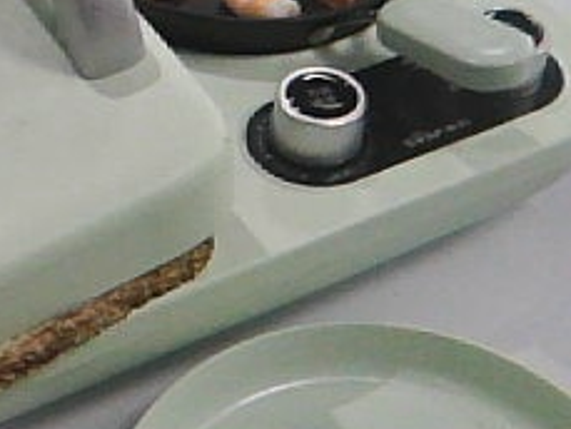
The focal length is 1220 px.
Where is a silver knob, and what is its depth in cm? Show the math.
Pixel: (320, 103)
Opposite edges: (317, 68), (317, 165)
Size in pixels = 165 - 68 = 97 px
Real size ≈ 3.7 cm
Depth = focal length * real size / size in pixels = 1220 * 3.7 / 97 = 46.5 cm
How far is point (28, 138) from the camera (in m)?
0.372
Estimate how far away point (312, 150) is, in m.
0.430
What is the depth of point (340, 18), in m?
0.474
